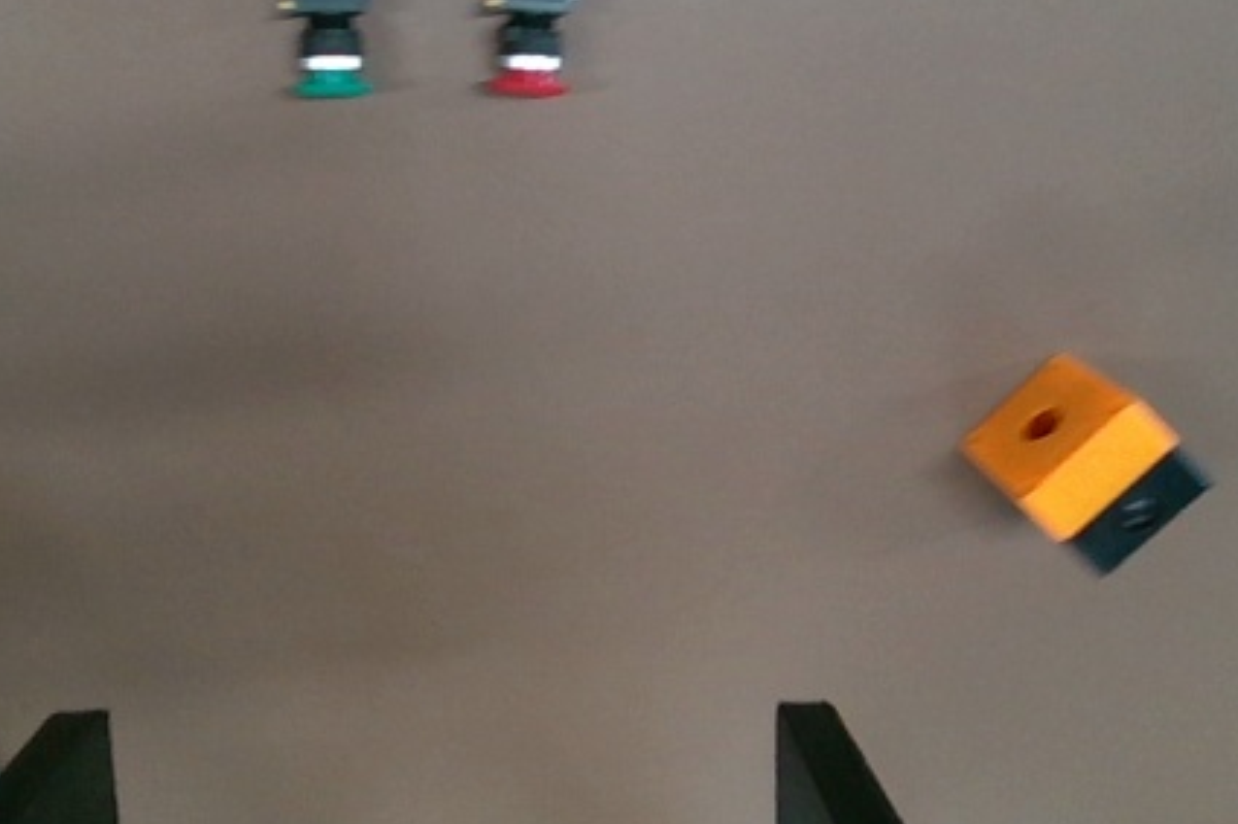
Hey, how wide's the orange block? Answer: around 96 mm
